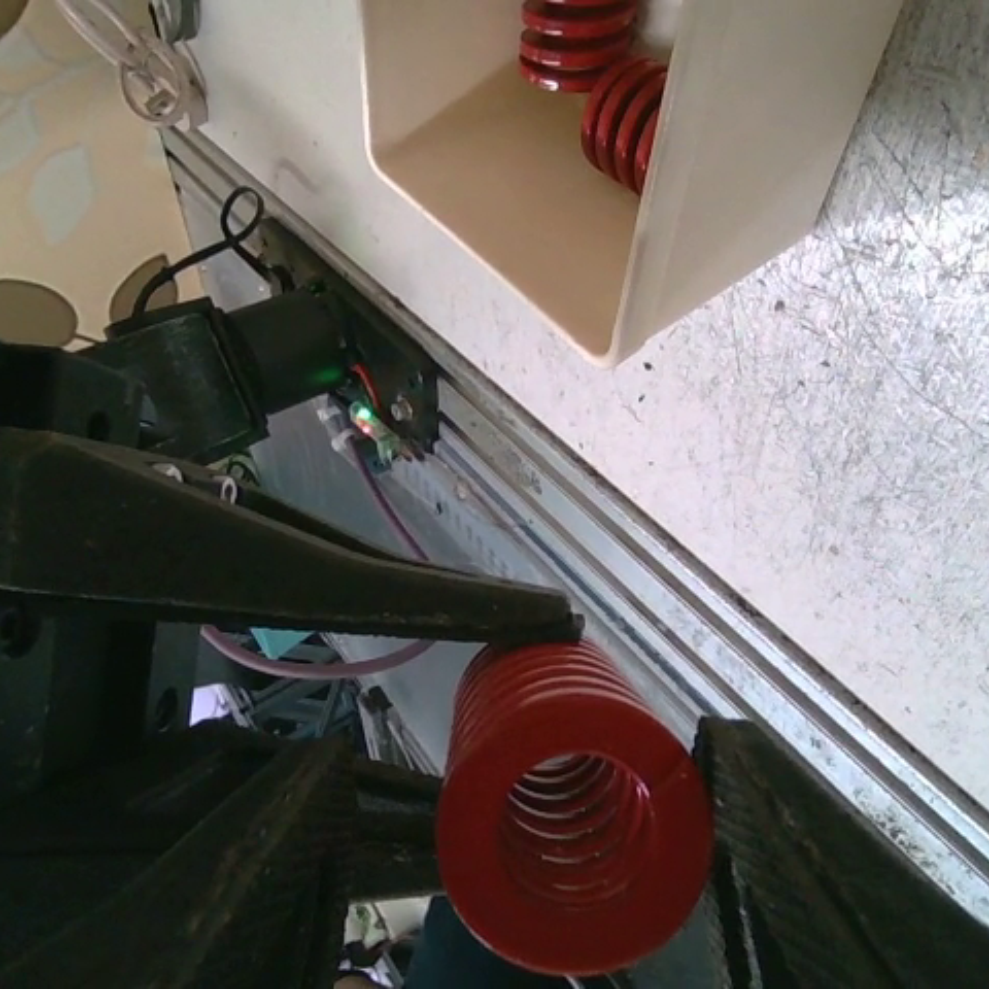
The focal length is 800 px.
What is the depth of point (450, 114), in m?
0.226
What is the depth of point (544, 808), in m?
0.109
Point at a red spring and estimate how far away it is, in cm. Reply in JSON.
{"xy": [575, 40], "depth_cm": 19.9}
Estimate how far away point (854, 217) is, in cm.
18.9
